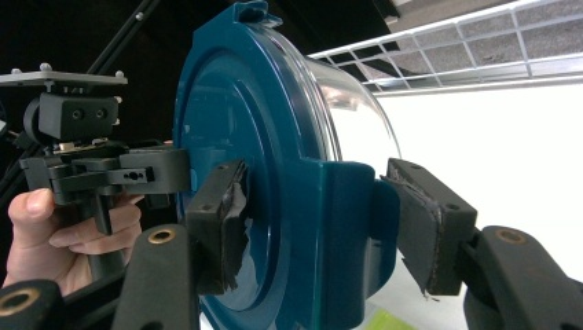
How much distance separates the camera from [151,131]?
3.722 ft

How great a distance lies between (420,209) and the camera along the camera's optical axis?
0.075m

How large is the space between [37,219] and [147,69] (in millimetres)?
1045

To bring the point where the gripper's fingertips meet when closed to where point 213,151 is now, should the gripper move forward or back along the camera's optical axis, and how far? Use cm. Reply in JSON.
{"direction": "forward", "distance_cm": 4.5}

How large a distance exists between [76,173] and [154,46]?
1.068 meters

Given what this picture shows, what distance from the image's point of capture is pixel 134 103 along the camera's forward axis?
1.074 meters

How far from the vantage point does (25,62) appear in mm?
892

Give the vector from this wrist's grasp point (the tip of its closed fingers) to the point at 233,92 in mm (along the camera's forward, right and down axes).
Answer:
(1, -31, -36)

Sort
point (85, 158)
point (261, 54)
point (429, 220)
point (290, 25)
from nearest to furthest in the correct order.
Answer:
point (429, 220) < point (261, 54) < point (85, 158) < point (290, 25)

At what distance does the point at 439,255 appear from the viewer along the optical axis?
69 millimetres

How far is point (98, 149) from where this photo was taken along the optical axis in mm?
209

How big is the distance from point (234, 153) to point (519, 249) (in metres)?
0.096

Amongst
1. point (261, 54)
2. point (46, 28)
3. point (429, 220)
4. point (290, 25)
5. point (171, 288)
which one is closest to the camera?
point (171, 288)

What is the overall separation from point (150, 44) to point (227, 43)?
3.776 ft

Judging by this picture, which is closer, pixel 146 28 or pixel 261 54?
pixel 261 54

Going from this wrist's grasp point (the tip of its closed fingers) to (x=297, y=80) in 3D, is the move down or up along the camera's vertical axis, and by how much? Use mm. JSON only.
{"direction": "up", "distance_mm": 34}

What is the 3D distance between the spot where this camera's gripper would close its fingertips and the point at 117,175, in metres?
0.133

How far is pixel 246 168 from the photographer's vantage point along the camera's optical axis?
103mm

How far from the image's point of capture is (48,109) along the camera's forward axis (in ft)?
0.636

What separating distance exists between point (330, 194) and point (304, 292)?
0.100 ft

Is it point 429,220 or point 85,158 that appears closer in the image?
point 429,220

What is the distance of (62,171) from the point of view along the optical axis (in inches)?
7.19

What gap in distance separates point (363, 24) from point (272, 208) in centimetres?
125.7

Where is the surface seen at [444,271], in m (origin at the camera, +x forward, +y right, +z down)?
(0.070, 0.037, 0.025)

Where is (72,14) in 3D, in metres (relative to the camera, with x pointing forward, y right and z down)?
(0.942, -0.694, -0.482)

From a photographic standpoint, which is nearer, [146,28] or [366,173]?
[366,173]

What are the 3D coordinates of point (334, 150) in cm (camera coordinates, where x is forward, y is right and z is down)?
(8.9, 1.3, -0.5)
